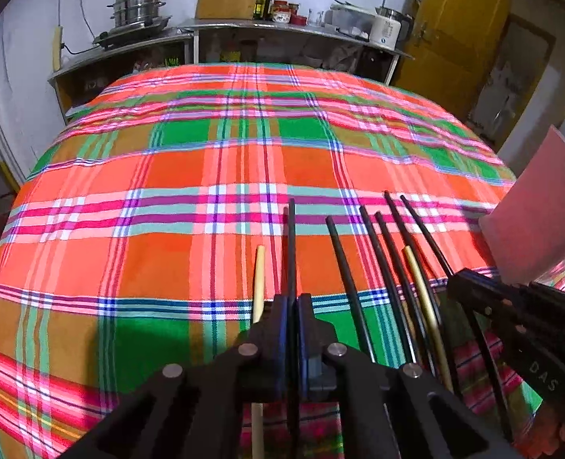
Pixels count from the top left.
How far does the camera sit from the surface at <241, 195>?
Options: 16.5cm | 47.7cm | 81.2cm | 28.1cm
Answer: 16.5cm
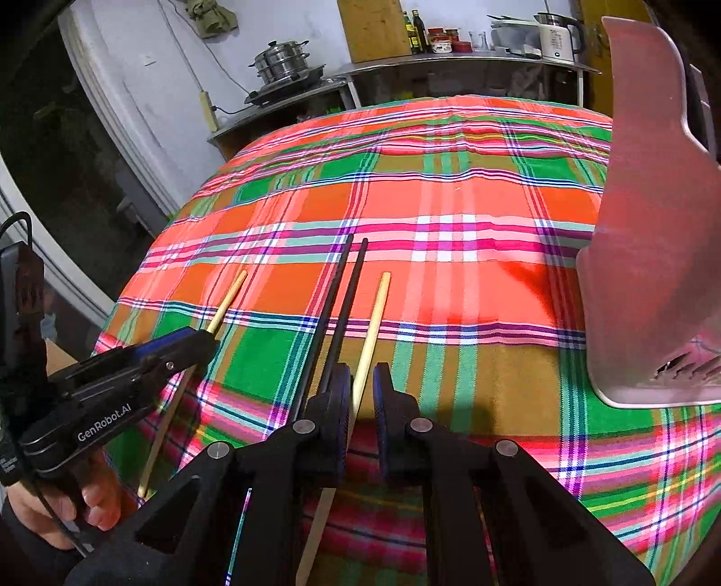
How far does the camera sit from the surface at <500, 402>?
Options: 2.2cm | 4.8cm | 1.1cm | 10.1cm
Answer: 10.1cm
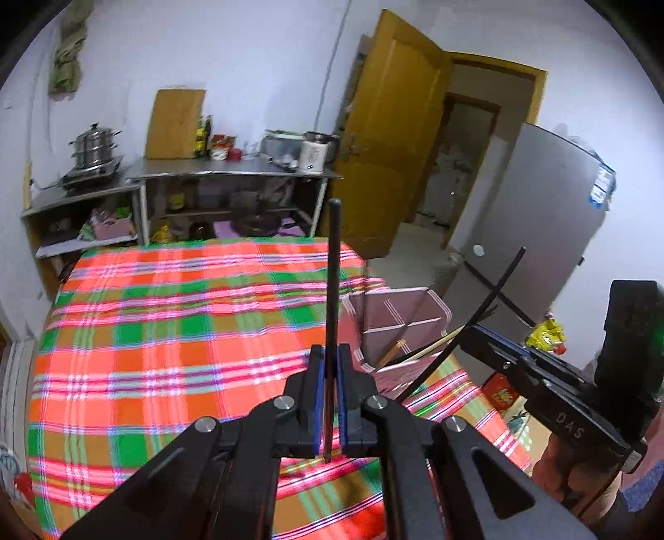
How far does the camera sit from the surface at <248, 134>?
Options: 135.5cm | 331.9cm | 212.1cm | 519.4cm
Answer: 135.5cm
